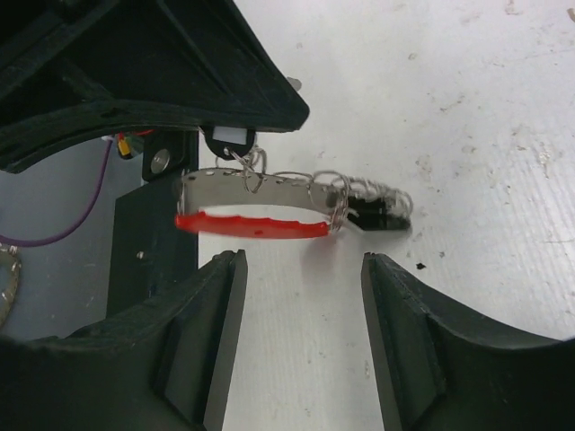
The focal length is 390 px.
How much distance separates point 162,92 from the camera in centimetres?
14.6

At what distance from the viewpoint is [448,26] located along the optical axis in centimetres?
30.1

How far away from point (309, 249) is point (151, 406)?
0.250m

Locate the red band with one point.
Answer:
(251, 225)

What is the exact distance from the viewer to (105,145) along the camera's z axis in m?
0.544

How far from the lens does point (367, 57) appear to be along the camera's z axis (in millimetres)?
338

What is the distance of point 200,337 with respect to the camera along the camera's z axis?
9.5cm

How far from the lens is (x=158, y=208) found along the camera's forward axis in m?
0.435

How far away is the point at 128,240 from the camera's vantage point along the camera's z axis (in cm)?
44.7

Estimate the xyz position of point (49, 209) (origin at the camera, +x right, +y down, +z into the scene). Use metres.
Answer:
(-0.343, -0.008, 0.580)

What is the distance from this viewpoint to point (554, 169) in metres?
0.229

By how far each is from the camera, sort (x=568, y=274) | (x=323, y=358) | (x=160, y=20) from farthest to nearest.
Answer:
(x=323, y=358) > (x=568, y=274) > (x=160, y=20)

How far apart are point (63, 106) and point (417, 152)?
9.07 inches

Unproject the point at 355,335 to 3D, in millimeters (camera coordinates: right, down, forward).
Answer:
(48, 84, 271)

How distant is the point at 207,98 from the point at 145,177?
329 mm

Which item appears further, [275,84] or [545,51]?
[545,51]

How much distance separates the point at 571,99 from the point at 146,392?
28.4cm

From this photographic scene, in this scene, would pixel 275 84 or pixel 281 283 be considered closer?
pixel 275 84
